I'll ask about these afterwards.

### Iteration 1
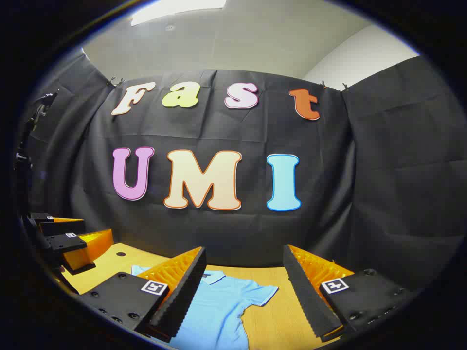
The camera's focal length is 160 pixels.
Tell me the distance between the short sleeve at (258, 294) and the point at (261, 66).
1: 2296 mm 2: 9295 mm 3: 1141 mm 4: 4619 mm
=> 1
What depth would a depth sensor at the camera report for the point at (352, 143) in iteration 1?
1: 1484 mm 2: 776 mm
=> 2

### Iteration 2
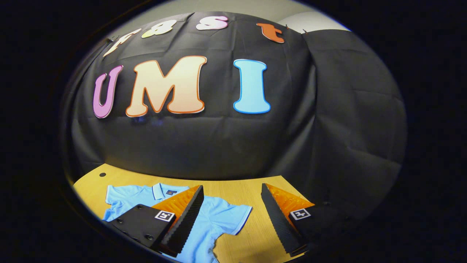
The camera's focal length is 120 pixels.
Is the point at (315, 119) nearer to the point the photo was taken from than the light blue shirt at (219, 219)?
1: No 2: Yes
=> 1
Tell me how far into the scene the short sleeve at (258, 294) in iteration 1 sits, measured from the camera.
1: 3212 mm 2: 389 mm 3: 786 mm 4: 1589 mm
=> 2

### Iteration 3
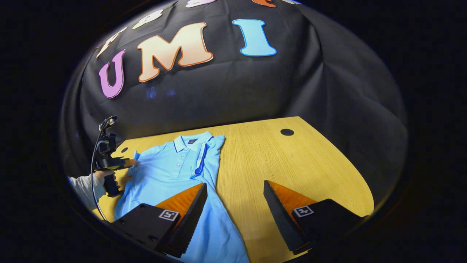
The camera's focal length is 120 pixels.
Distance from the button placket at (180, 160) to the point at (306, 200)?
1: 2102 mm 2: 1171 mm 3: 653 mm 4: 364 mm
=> 4

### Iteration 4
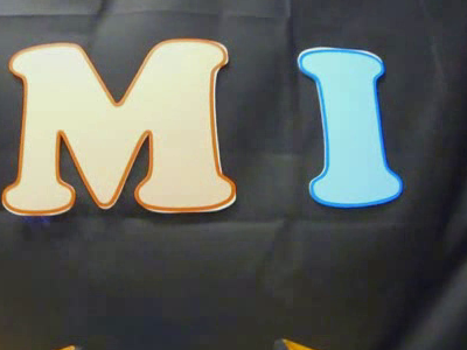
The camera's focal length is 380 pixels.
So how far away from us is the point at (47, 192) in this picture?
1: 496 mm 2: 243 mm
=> 1
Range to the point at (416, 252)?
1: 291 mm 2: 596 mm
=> 2
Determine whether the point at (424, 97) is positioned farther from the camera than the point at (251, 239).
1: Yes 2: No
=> 1
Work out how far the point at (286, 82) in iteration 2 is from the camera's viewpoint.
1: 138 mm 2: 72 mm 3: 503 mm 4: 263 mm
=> 3
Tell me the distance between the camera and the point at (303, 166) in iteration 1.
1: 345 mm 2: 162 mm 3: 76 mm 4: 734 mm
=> 4
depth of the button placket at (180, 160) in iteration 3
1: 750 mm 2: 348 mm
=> 2
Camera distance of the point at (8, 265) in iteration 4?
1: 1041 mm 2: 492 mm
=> 2
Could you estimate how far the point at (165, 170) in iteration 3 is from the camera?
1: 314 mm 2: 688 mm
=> 1
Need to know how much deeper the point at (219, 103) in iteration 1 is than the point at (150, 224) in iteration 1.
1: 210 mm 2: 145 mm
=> 2
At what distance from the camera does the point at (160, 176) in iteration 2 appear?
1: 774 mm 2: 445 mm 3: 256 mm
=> 2
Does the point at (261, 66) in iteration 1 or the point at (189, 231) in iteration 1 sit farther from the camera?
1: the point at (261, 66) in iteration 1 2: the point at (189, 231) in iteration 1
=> 1
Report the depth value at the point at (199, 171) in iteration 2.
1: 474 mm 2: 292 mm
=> 1
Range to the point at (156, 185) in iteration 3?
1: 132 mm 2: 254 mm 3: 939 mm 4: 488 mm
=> 2
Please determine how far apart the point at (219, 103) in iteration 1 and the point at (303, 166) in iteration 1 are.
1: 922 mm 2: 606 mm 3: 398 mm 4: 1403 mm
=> 2
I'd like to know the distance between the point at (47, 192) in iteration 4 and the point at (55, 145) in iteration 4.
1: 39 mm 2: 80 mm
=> 2
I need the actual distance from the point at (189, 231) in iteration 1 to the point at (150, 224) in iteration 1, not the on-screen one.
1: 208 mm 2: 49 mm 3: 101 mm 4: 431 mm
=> 1
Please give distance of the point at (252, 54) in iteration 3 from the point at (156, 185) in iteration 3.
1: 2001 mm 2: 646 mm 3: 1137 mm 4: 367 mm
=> 2
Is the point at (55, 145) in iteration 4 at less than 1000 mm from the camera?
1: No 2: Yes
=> 2
